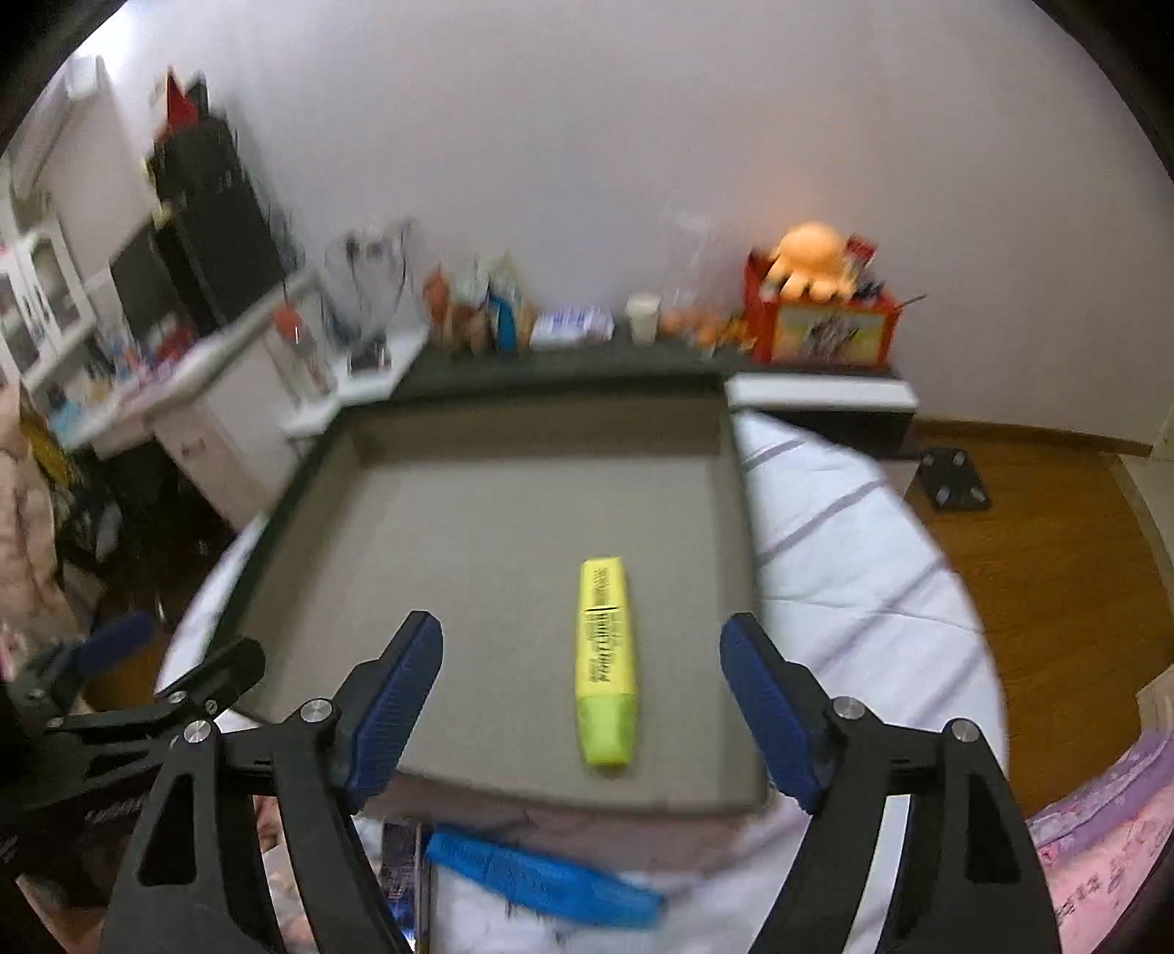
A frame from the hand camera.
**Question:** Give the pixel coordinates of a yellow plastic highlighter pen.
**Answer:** (607, 660)

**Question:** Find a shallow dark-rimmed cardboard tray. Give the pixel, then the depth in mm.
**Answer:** (742, 470), 209 mm

